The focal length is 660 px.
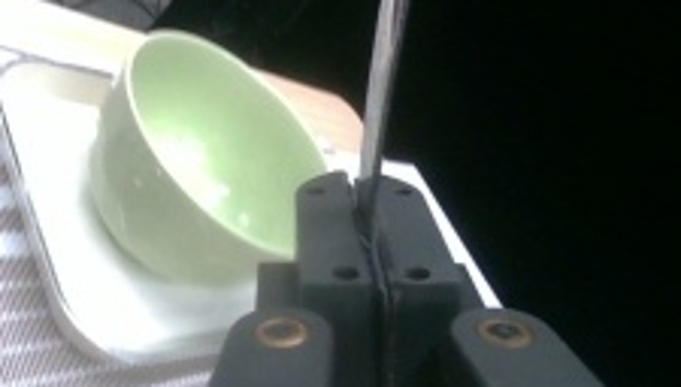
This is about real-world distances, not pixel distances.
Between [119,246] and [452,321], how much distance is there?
0.227 meters

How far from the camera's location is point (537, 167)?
130.3cm

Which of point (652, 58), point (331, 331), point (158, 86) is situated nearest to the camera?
point (331, 331)

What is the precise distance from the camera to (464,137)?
137.8 cm

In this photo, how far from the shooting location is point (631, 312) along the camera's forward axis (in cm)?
121.3

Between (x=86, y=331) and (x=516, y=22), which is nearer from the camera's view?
(x=86, y=331)

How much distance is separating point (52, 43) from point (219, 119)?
0.402 feet

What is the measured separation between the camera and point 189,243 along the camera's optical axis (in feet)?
0.805

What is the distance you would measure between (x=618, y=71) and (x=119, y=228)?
46.39 inches

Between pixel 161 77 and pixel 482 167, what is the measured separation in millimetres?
1124

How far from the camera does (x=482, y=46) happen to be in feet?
4.510

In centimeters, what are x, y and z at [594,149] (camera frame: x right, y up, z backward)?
(47.0, 8.2, -125.7)

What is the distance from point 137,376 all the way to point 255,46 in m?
1.362

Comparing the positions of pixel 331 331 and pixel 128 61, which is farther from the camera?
pixel 128 61

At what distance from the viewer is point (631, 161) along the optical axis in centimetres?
122.5

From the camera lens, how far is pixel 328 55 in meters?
1.467

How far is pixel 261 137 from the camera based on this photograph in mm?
335

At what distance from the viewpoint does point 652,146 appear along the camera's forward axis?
1.211 metres

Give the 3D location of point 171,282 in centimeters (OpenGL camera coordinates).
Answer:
(-7.6, -4.0, -29.0)

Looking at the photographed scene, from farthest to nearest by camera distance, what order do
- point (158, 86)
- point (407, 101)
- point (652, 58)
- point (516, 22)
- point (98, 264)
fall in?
1. point (407, 101)
2. point (516, 22)
3. point (652, 58)
4. point (158, 86)
5. point (98, 264)

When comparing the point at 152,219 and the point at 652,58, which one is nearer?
the point at 152,219

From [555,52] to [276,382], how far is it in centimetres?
134.3

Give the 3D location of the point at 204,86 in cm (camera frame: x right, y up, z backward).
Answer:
(-6.7, 5.3, -31.7)
